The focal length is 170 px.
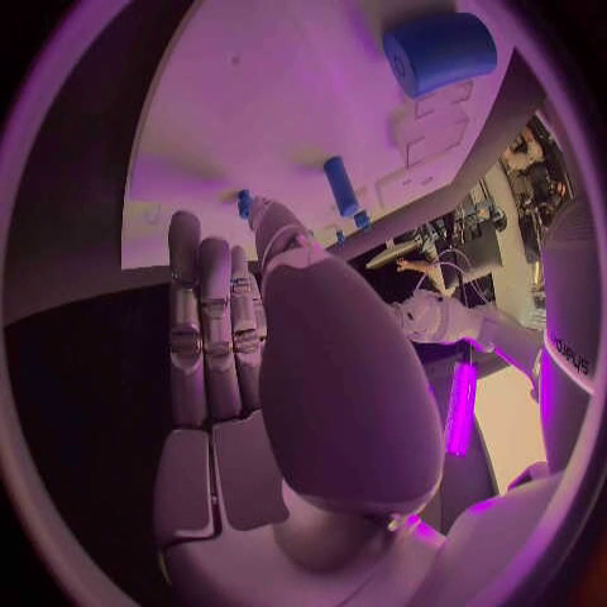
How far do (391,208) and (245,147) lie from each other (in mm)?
305

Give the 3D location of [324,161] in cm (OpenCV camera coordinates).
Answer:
(2.0, -9.3, 12.1)

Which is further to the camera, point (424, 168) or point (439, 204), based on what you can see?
point (439, 204)

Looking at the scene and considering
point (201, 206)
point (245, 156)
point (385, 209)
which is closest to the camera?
point (245, 156)

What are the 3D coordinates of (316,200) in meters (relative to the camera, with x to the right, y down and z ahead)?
(0.019, -0.093, 0.180)

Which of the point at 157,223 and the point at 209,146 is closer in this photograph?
the point at 209,146

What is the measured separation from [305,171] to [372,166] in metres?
0.083

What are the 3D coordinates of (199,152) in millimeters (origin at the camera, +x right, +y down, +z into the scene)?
(-59, -70, 75)

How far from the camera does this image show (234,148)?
84 mm

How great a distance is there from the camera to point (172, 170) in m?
0.075

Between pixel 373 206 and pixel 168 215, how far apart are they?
0.284m

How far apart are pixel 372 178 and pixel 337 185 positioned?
0.097 m

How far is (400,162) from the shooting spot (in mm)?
155

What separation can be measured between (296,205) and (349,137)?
0.083 m

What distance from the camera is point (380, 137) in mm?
112

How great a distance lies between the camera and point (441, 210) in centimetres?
44.5

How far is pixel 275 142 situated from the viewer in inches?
3.58

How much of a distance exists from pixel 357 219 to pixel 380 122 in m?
0.152

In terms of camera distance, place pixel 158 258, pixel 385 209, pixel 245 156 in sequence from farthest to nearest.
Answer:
pixel 385 209 > pixel 158 258 > pixel 245 156

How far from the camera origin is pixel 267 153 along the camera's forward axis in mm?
97

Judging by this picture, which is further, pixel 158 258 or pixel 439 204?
pixel 439 204

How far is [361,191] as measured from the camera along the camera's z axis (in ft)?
0.649

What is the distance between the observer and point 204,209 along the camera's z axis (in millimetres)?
121
